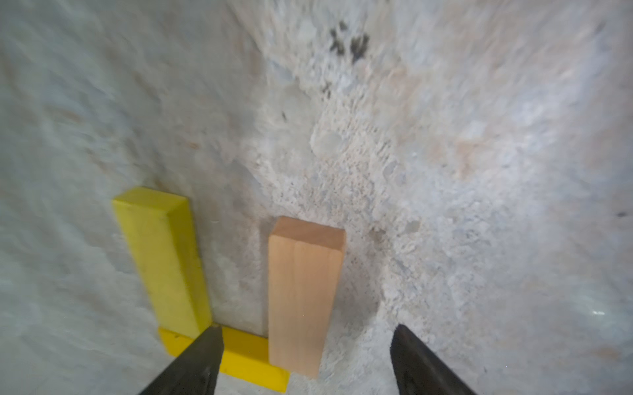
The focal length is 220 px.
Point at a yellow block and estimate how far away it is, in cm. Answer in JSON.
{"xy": [152, 213], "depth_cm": 9.0}
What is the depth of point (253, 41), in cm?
6.5
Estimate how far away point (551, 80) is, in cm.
5.5
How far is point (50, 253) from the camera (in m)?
0.143
